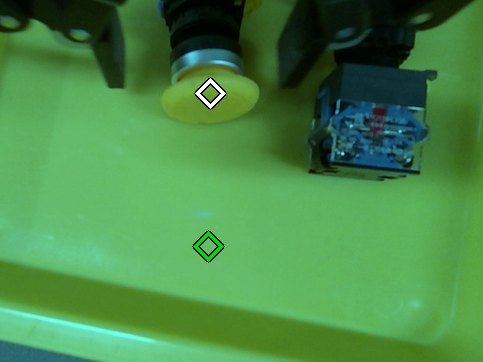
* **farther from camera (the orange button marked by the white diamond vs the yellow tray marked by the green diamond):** the yellow tray
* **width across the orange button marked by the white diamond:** 0.037 metres
